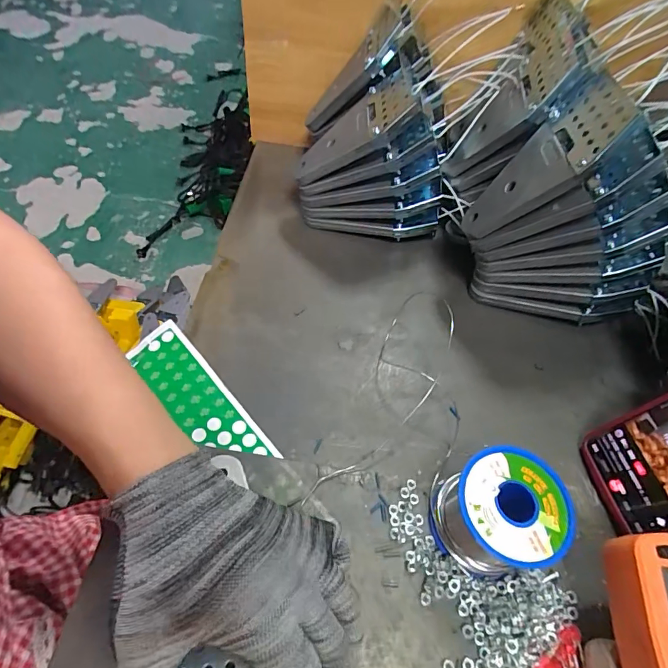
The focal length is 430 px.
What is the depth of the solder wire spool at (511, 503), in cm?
27.2
